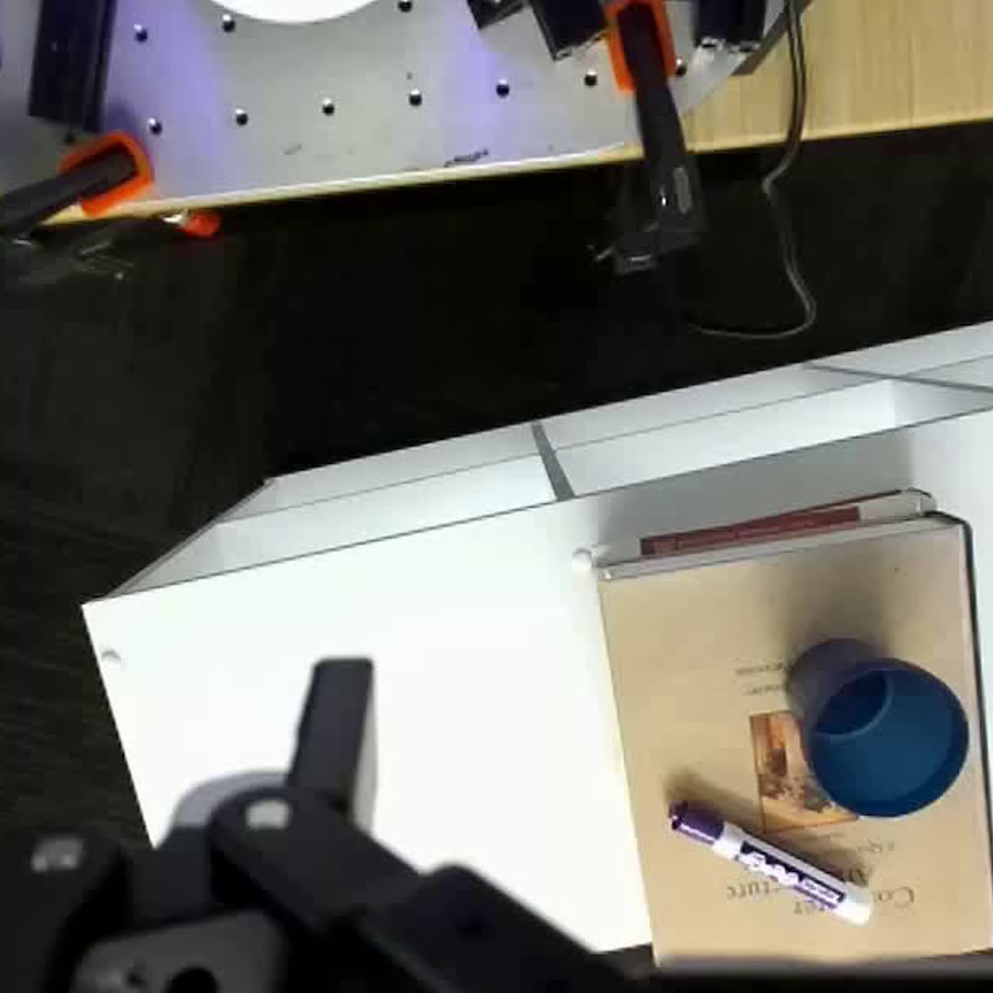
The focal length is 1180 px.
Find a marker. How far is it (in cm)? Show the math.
Pixel: (830, 892)
Edge pixels: (671, 811), (871, 913)
Size in the image = sqrt((871 - 671)**2 + (913 - 811)**2) = 225 px
Real size ~ 12.3 cm
Depth = focal length * real size / size in the image = 1180 * 12.3 / 225 = 64.5 cm
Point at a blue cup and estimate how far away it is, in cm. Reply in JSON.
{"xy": [874, 706], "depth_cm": 62.9}
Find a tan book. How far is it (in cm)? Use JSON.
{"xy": [716, 614], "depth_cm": 62.5}
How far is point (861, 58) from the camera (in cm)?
54.3
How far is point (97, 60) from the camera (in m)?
0.529
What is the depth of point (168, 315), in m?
1.292
